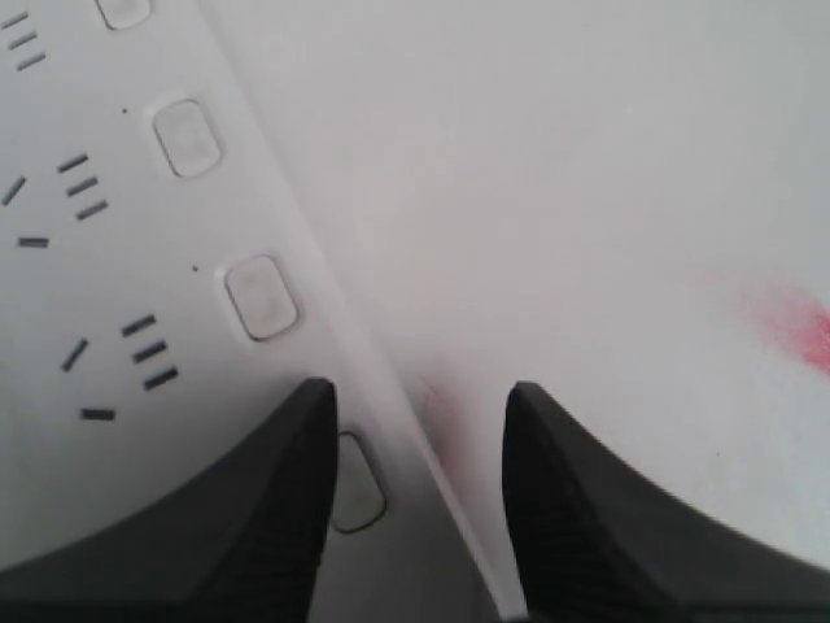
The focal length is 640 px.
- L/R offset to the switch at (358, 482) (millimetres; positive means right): -12
